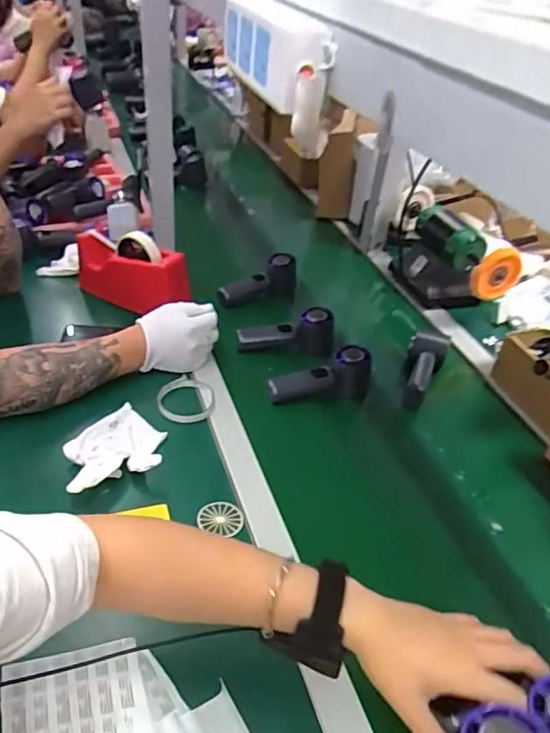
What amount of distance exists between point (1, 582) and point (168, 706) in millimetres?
220

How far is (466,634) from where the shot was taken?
0.389 m

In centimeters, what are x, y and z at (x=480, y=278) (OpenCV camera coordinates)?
(31.6, -12.6, 92.7)

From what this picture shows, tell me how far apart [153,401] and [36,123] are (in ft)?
2.267

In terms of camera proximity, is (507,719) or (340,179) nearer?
(507,719)

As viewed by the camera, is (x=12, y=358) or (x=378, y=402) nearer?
(x=12, y=358)

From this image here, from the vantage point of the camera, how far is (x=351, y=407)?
2.945 feet

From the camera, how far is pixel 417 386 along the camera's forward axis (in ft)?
2.580

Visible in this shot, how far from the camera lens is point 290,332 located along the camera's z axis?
86.6 cm

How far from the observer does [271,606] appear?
14.89 inches

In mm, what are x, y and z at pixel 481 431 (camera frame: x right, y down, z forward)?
(293, 100, 808)

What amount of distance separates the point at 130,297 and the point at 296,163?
0.715m

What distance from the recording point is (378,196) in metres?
1.142

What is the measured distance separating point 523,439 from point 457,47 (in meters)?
0.586

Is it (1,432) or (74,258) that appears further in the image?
(74,258)

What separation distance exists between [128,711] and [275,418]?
551 millimetres

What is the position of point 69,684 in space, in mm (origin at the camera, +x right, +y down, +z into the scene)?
(-179, 277, 420)

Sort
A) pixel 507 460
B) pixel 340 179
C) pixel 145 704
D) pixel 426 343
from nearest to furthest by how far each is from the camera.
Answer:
pixel 145 704, pixel 507 460, pixel 426 343, pixel 340 179

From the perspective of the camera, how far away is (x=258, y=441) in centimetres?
92.7

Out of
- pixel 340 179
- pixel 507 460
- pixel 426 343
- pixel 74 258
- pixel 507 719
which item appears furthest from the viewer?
pixel 340 179

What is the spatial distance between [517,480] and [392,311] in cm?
46.8

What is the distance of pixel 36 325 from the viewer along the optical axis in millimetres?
1079

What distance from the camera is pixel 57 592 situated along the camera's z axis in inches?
12.50
